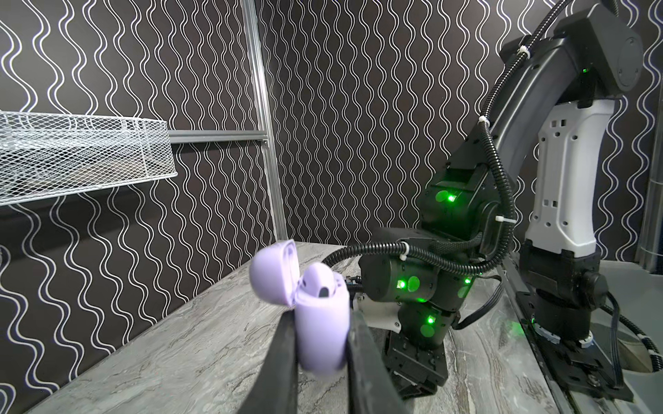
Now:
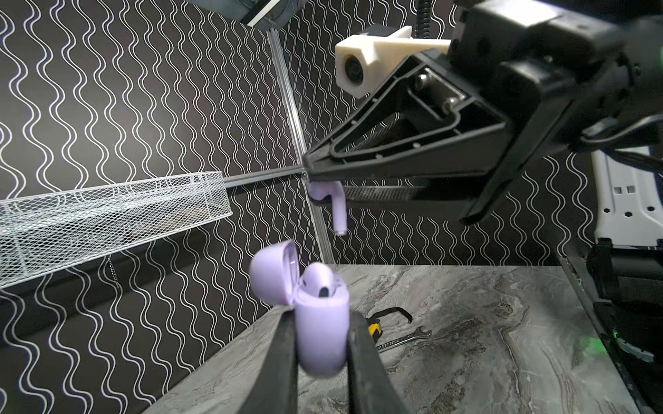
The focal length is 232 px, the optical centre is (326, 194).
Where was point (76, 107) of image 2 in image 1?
out of view
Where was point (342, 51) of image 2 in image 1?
moved
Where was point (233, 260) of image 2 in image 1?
[173, 229]
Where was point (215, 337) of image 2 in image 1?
[144, 314]
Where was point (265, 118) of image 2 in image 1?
[226, 70]
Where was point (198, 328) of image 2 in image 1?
[122, 303]
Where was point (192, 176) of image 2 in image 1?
[124, 120]
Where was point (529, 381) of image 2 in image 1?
[465, 360]
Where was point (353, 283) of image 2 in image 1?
[307, 262]
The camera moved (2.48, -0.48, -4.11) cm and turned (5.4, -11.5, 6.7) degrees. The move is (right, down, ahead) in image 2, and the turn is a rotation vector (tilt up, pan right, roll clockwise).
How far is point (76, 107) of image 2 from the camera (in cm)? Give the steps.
Same point in image 1: out of view, so can't triangulate
Depth by eye ~ 49.0 cm
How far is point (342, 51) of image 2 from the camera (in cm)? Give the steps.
Same point in image 1: it moved, so can't triangulate
Depth by eye ~ 17.0 cm
